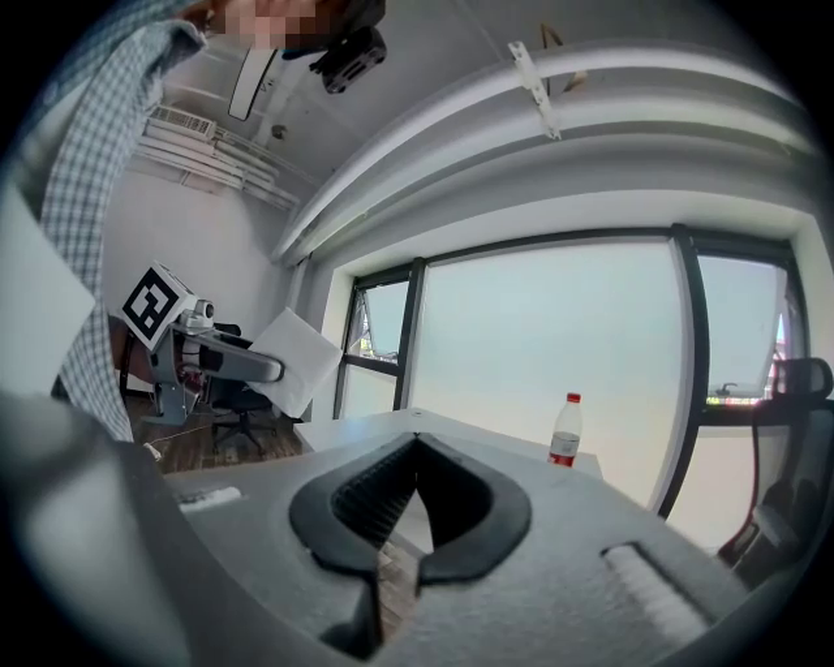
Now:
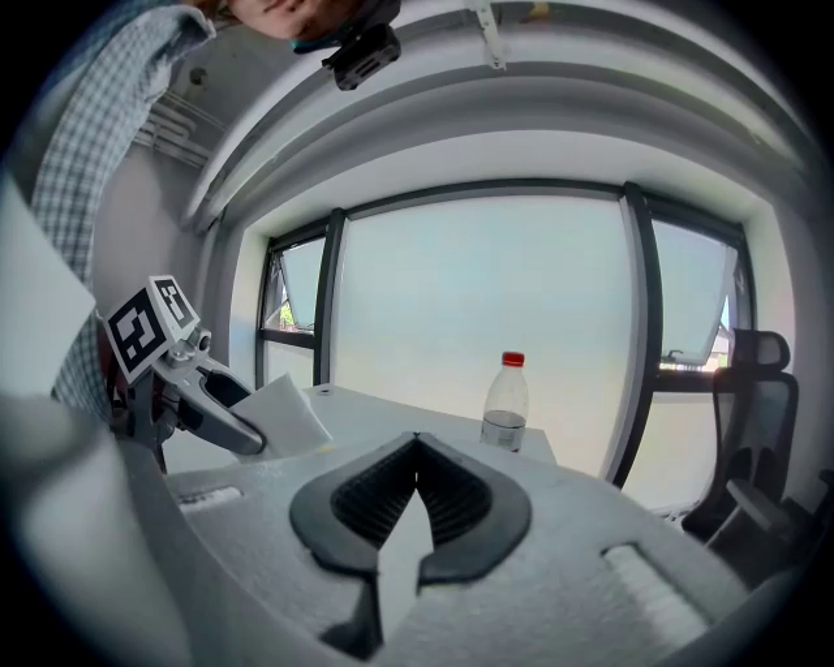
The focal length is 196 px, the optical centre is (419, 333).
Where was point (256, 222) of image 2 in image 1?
[345, 264]
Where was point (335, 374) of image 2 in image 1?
[413, 399]
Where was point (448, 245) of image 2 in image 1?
[518, 292]
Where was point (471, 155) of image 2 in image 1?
[535, 216]
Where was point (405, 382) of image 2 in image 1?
[477, 411]
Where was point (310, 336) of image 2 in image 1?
[394, 365]
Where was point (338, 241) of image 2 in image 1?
[420, 285]
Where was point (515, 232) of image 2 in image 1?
[576, 280]
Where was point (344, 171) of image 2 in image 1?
[428, 230]
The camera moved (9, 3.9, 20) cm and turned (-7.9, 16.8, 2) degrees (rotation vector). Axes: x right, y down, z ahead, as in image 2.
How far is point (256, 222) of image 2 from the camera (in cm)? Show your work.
In image 1: (345, 264)
Lens distortion: too large to triangulate
Estimated depth ≈ 115.8 cm
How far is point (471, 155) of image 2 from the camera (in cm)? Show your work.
In image 1: (535, 216)
Lens distortion: too large to triangulate
Estimated depth ≈ 65.0 cm
